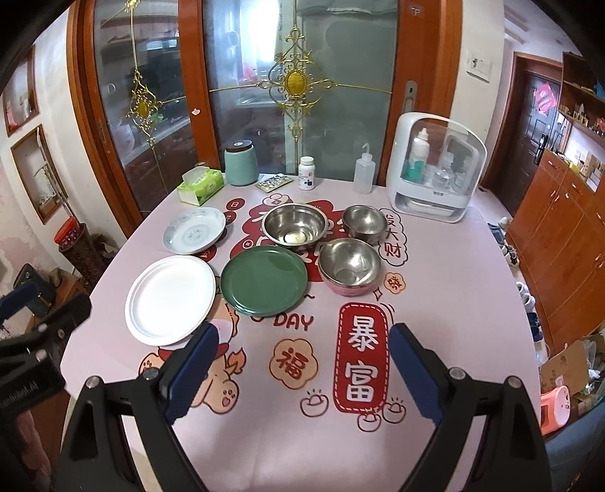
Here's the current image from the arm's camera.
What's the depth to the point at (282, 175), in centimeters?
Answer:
approximately 75.7 cm
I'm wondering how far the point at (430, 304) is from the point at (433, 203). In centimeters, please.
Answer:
approximately 30.8 cm
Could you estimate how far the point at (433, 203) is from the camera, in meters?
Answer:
approximately 0.568 m
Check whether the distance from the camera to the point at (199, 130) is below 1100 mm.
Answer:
yes
